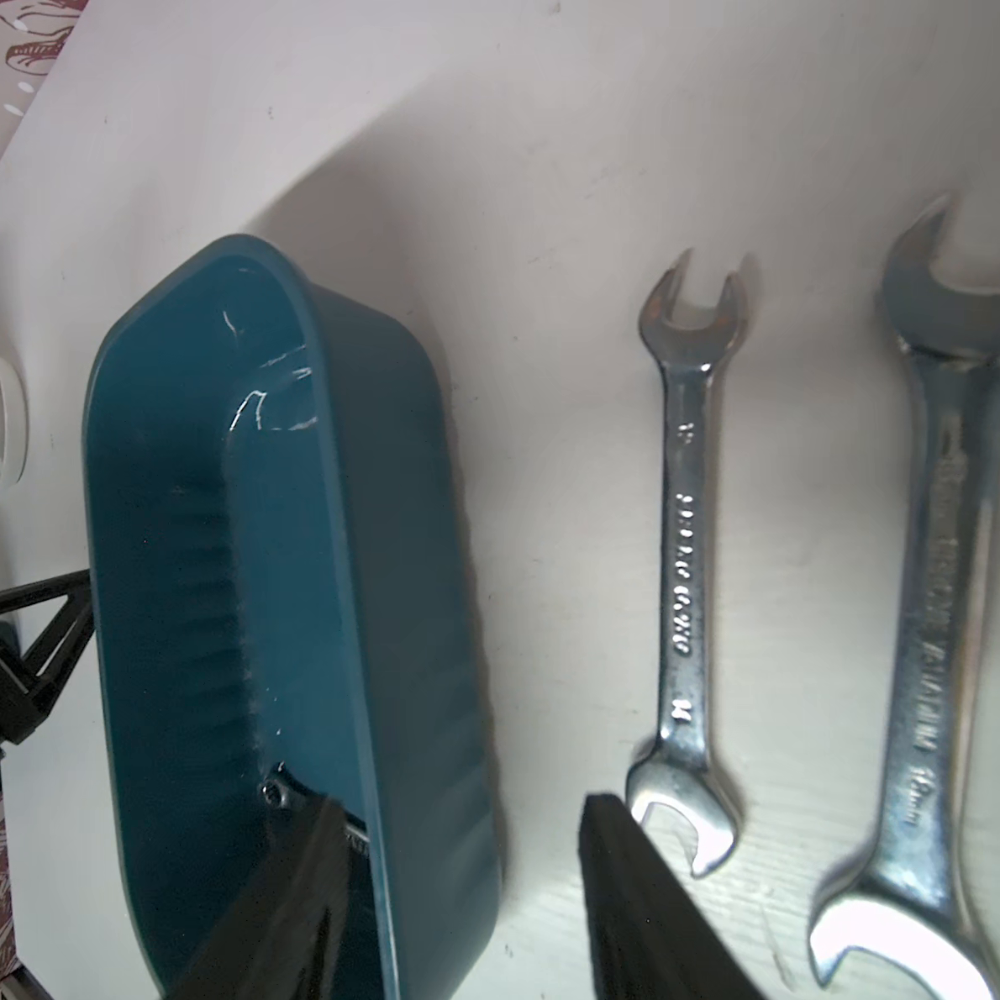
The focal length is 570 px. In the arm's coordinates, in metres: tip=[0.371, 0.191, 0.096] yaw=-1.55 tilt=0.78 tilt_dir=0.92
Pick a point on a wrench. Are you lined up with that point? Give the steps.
Wrench: at (893, 908)
Where the gripper would land if it went straight down: (637, 690)
Error right in the image ≈ 0.058 m
Error up in the image ≈ -0.034 m
Image right, in the arm's axes = (cos(yaw), sin(yaw)) = (cos(-1.55), sin(-1.55)) = (0.021, -1.000)
Image up, in the arm's axes = (-sin(yaw), cos(yaw)) = (1.000, 0.021)
Move = error right · image right + error up · image up = 0.058 · (0.021, -1.000) + (-0.034) · (1.000, 0.021) = (-0.033, -0.059) m
Goal = tip + move = (0.371, 0.191) + (-0.033, -0.059) = (0.338, 0.132) m
Distance to move = √((-0.033)² + (-0.059)²) = 0.068 m
Lined up (within 0.02 m)? 0.068 ≥ 0.02, so no
